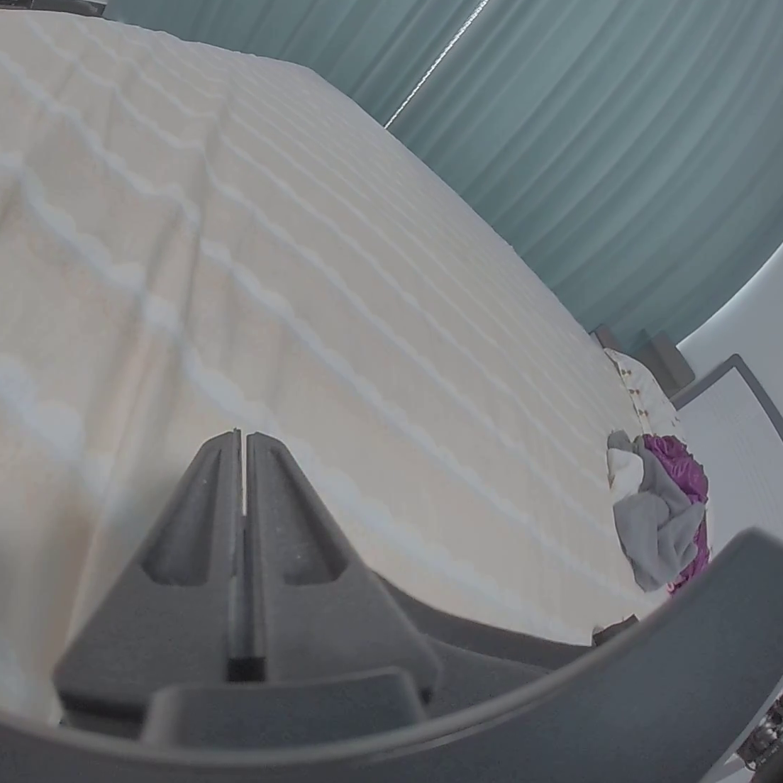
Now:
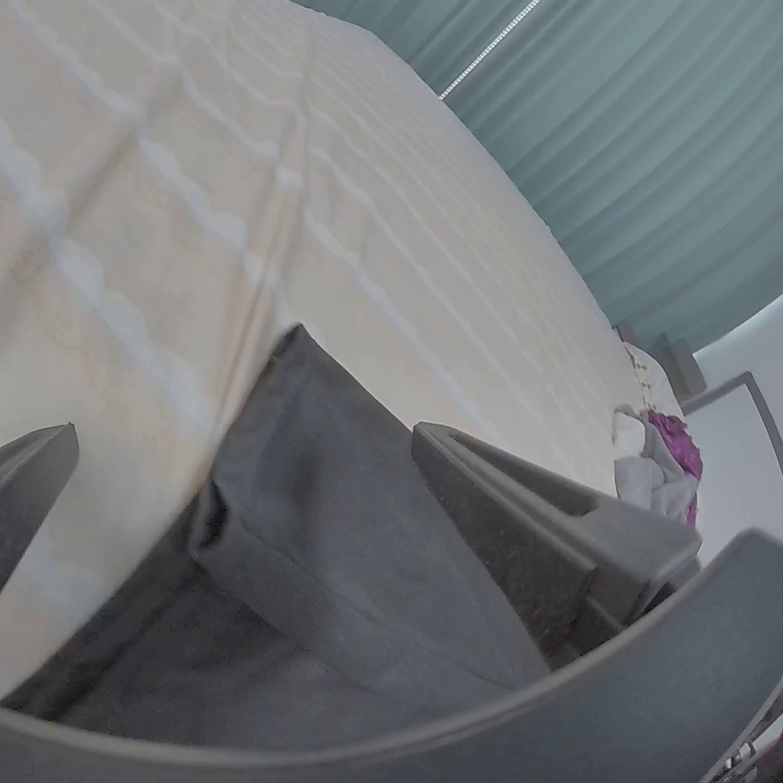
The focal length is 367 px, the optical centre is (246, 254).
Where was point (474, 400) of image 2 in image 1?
[439, 543]
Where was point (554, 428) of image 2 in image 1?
[544, 515]
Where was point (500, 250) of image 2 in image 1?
[465, 304]
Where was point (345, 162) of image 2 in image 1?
[257, 253]
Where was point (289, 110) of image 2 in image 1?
[180, 197]
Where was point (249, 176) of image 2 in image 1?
[101, 325]
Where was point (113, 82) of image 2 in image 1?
out of view
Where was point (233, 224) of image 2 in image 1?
[67, 414]
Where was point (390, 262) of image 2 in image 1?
[318, 392]
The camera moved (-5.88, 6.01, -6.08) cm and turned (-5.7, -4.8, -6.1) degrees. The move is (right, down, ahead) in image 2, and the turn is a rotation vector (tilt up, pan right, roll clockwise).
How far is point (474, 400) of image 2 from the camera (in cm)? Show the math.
Match in image 1: (439, 543)
Lens distortion: too large to triangulate
Depth by eye ≈ 23.8 cm
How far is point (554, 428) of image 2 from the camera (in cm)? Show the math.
Match in image 1: (544, 515)
Lens distortion: too large to triangulate
Depth by eye ≈ 29.2 cm
